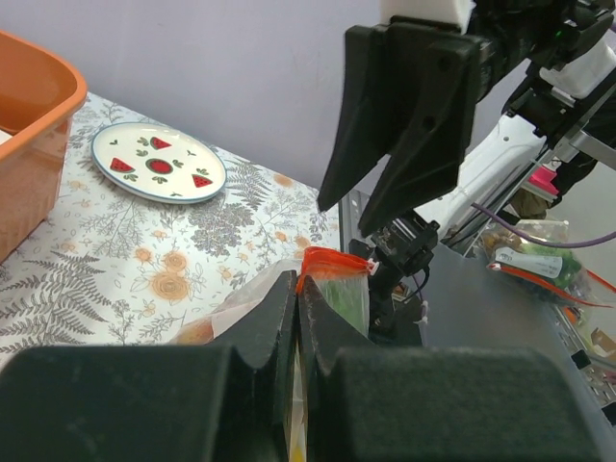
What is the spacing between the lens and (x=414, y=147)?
0.757 feet

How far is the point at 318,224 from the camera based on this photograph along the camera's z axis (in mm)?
685

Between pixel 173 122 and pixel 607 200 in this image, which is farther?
pixel 607 200

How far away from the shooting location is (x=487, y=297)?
2.488 feet

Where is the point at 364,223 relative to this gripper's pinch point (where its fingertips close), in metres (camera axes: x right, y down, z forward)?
(0.043, -0.025, 0.098)

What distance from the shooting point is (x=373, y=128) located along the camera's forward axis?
267mm

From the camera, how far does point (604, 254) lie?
206.9 cm

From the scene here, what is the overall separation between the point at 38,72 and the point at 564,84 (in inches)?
23.34

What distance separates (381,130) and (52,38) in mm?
708

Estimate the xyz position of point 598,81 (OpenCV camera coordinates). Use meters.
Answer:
(0.366, -0.188, 0.458)

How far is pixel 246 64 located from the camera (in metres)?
0.686

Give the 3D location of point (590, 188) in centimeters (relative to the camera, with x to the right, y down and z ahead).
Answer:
(166.6, -26.7, 214.2)

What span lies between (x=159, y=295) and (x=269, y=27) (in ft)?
1.617

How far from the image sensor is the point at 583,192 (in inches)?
85.86

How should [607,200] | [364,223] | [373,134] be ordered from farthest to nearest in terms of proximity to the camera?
[607,200] > [373,134] > [364,223]

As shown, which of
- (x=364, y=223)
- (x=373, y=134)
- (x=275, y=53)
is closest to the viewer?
(x=364, y=223)

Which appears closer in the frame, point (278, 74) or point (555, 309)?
point (278, 74)

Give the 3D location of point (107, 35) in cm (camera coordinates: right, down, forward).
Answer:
(-34.6, -35.7, 66.9)

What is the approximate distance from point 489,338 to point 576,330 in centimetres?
32.0

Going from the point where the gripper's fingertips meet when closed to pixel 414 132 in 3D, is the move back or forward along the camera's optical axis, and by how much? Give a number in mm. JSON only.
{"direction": "forward", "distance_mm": 80}

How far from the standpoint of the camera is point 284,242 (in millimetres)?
604

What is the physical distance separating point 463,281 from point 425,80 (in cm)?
63.1

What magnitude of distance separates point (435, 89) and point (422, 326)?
1.508 ft

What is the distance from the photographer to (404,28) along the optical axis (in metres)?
0.224

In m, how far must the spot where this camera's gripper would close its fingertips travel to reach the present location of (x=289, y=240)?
0.466

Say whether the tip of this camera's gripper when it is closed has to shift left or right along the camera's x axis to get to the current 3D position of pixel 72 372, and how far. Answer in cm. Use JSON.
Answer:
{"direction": "left", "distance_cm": 1.8}

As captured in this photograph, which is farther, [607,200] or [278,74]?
[607,200]
